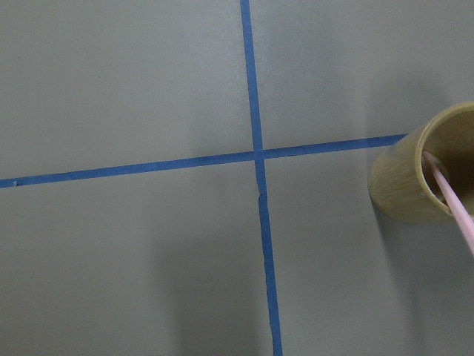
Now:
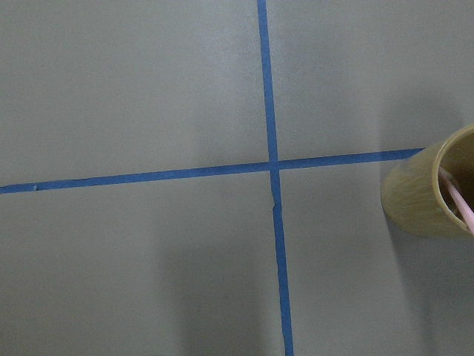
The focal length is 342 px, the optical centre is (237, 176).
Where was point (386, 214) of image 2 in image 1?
[374, 202]
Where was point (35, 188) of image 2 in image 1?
[16, 184]
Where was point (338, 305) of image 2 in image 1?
[326, 295]
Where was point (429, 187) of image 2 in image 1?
[413, 171]
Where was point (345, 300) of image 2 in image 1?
[333, 289]
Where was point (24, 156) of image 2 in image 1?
[4, 151]
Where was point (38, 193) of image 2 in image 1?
[19, 188]
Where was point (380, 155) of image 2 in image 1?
[367, 141]
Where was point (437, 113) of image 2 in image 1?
[424, 97]
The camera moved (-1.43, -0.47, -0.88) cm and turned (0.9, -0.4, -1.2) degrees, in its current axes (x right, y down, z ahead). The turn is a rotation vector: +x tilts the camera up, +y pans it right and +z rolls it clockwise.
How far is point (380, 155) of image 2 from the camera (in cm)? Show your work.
In image 1: (367, 141)
Lens distortion: small
Corrected for the turn = (367, 141) rotated by (-0.9, 0.4, 1.2) degrees = (370, 149)
Shift in x = 370 − 380 = -10 px
Pixels from centre = 370 − 237 = 133 px
Depth = (focal length × move right − pixels from centre × move ahead) ÷ shift = (342 × (-1.43) − 133 × (-0.88)) ÷ (-10) = (-489.06 − (-117.04)) ÷ (-10) = -372.02 ÷ (-10) = 37.2 cm
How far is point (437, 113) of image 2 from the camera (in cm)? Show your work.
In image 1: (424, 97)
Lens distortion: small
Corrected for the turn = (424, 97) rotated by (-0.9, 0.4, 1.2) degrees = (428, 106)
Shift in x = 428 − 437 = -9 px, too small to triangulate
Estimated depth ≈ 36.4 cm
